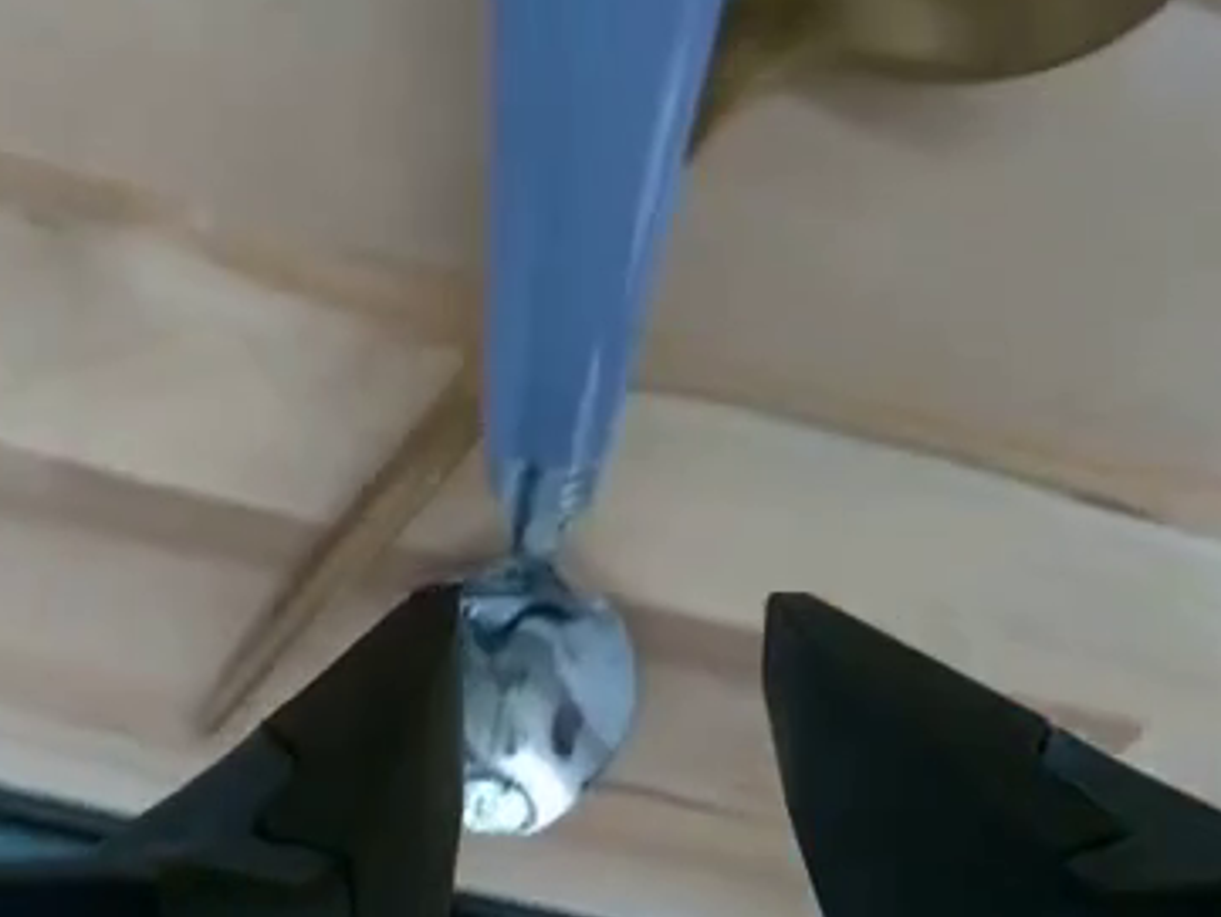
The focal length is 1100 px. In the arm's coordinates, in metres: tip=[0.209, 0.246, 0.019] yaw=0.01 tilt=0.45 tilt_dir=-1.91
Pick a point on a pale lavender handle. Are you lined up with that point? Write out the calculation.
Pale lavender handle: at (569, 343)
Spot straight below the gripper: (667, 447)
Gap right in the image ≈ -0.010 m
Gap up in the image ≈ 0.026 m
Image right, in the arm's axes = (cos(yaw), sin(yaw)) = (cos(0.01), sin(0.01)) = (1.000, 0.010)
Image up, in the arm's axes = (-sin(yaw), cos(yaw)) = (-0.010, 1.000)
Move = gap right × image right + gap up × image up = -0.010 × (1.000, 0.010) + 0.026 × (-0.010, 1.000) = (-0.010, 0.026) m
Target = tip + move = (0.209, 0.246) + (-0.010, 0.026) = (0.199, 0.272) m
Distance to move = √((-0.010)² + 0.026²) = 0.028 m
Lined up (within 0.02 m)? 0.028 ≥ 0.02, so no
